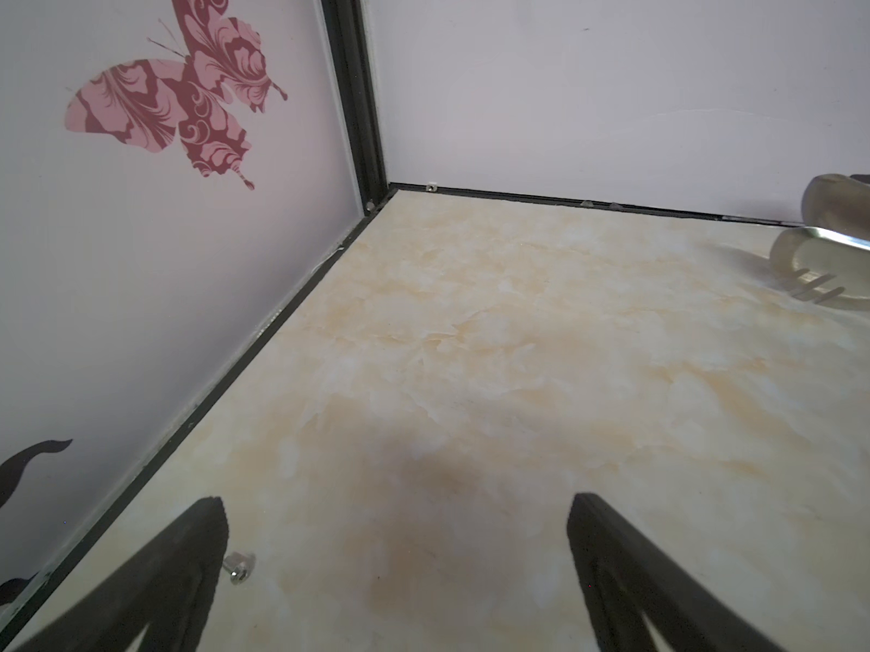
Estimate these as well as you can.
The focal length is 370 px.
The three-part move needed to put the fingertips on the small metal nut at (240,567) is 7.6 cm left, 10.2 cm down and 4.8 cm forward.
